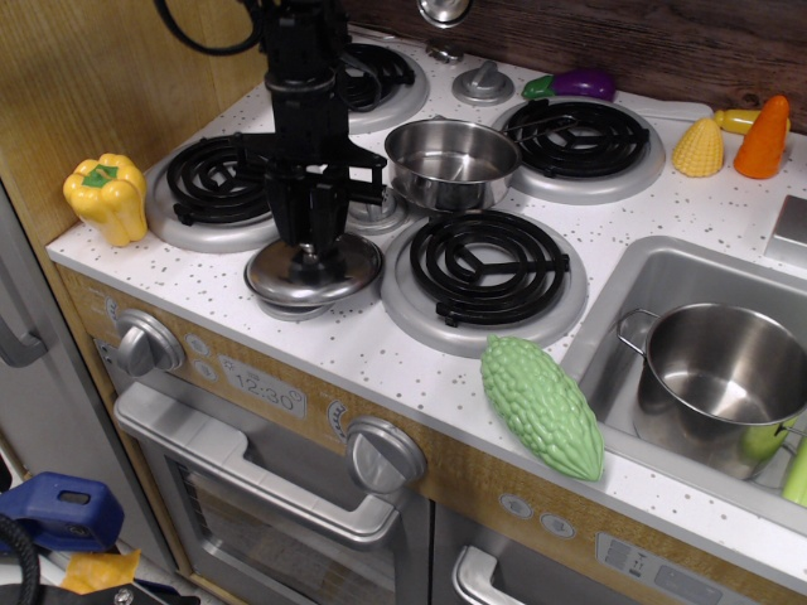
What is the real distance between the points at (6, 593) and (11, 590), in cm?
0.2
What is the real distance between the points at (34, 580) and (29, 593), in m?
0.004
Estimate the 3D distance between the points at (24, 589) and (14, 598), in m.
0.004
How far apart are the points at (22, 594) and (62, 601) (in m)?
0.01
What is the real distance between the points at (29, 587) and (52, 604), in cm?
1.1
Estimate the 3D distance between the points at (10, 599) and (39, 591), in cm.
0.9
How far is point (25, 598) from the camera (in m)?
0.25
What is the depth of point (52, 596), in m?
0.25
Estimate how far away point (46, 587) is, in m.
0.26
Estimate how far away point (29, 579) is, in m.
0.26
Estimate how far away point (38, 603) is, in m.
0.25
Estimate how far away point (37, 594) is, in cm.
25.4
